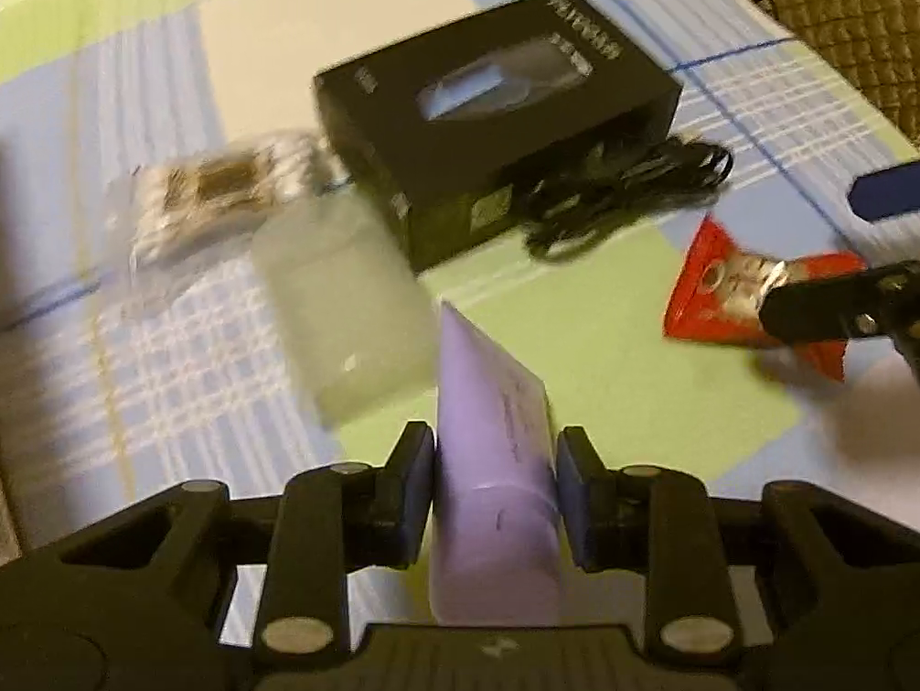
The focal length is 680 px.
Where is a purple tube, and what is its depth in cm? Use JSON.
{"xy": [497, 542], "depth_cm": 11.8}
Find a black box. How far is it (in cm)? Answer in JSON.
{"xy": [457, 116], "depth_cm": 23.7}
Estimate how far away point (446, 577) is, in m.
0.12
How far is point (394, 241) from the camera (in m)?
0.25
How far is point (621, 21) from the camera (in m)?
0.34
